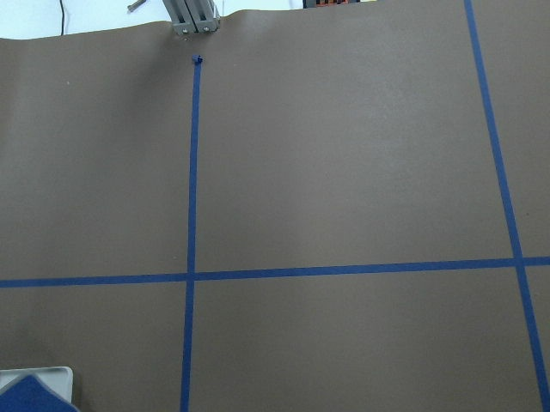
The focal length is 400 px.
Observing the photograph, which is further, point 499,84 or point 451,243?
point 499,84

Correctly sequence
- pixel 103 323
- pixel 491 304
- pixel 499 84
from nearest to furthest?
pixel 491 304 → pixel 103 323 → pixel 499 84

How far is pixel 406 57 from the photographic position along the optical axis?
0.563m

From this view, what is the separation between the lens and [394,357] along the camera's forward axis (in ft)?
1.473

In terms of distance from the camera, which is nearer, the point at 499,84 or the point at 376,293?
the point at 376,293

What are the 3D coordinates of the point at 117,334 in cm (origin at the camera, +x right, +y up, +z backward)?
(-19.7, -16.1, -49.3)

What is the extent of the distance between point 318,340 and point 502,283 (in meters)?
0.223

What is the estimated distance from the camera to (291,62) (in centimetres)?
58.3

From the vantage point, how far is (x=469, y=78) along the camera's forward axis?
0.542m

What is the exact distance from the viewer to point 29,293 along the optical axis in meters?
0.522

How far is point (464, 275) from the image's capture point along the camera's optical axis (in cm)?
46.7

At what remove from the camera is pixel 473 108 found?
0.528m

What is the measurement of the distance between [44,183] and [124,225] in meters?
0.145

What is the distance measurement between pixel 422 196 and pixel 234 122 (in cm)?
27.4

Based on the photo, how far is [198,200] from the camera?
0.535 metres

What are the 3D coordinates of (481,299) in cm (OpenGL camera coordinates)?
(23.6, -11.0, -45.6)

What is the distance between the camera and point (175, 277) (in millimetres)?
506

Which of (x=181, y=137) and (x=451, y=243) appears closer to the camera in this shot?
(x=451, y=243)

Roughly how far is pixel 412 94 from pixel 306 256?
267 mm

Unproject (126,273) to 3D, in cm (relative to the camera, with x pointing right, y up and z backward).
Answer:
(-19.4, -8.9, -51.6)

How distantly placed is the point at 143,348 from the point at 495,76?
580 mm

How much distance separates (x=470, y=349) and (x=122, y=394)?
405 millimetres

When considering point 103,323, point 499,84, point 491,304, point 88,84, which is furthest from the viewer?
point 88,84
